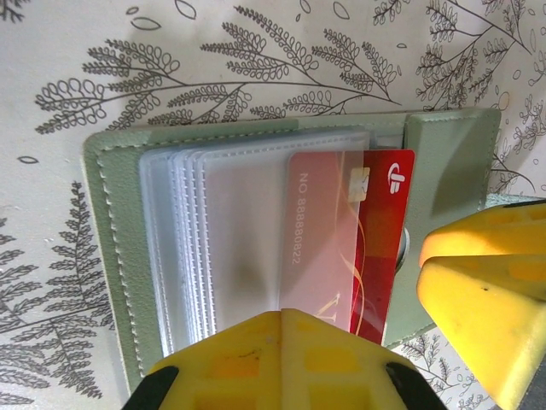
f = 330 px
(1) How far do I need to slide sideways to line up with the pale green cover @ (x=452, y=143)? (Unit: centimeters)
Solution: right: 6.9
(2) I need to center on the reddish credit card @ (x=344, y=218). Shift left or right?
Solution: right
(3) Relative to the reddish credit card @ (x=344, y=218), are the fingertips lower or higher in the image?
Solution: lower
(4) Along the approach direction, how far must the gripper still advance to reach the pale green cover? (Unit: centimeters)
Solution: 6.1
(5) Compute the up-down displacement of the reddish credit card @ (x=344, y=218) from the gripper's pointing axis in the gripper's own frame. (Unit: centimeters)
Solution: up: 2.1
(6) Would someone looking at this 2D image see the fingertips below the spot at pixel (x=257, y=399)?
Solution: no
